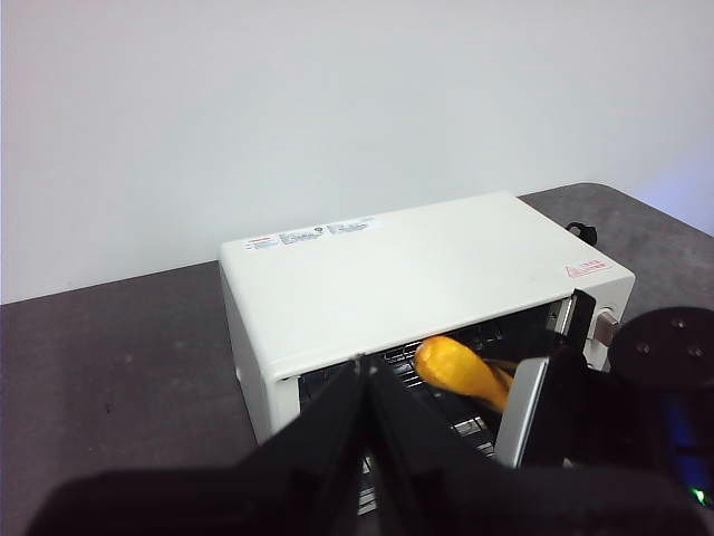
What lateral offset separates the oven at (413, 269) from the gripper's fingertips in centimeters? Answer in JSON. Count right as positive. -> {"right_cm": 4.4}
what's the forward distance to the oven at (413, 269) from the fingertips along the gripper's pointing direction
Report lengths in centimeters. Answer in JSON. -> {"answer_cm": 34.6}
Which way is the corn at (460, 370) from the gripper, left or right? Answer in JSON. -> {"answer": "right"}
